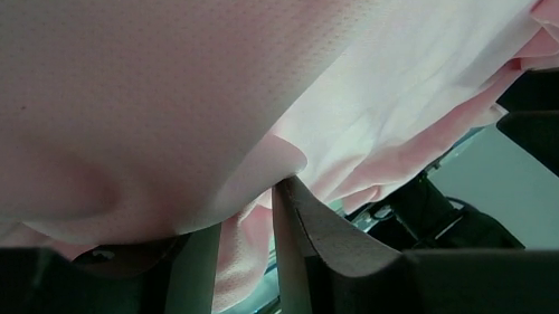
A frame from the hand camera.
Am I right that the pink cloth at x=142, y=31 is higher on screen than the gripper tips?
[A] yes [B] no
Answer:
A
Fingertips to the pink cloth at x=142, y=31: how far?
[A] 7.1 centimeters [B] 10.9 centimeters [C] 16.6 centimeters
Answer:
A
